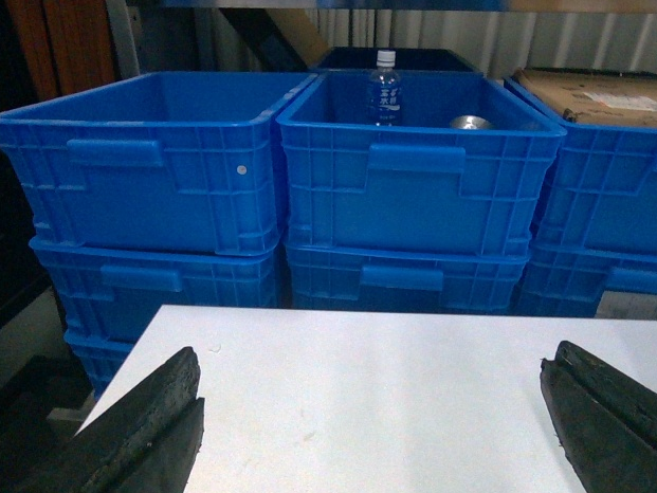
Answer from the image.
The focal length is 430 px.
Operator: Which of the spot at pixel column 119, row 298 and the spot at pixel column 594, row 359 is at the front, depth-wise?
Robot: spot at pixel column 594, row 359
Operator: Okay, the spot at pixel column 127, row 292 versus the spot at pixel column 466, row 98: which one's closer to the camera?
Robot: spot at pixel column 127, row 292
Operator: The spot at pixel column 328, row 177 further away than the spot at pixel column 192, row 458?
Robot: Yes.
